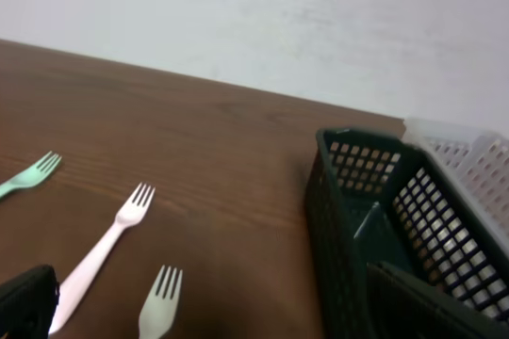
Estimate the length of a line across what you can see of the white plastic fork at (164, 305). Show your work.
Physical span ≈ 2.6 cm
Endpoints: (145, 300), (176, 308)
Span in the image = sqrt((176 - 145)^2 + (308 - 300)^2) = 32 px
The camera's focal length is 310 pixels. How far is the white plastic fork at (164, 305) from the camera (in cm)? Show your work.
Depth = focal length * physical span / span in the image = 310 * 2.6 / 32 = 25.2 cm
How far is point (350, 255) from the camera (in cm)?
20.8
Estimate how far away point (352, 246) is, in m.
0.210
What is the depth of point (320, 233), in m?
0.286
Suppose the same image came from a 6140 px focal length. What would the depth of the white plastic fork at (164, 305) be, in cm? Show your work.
Depth = focal length * physical span / span in the image = 6140 * 2.6 / 32 = 498.9 cm
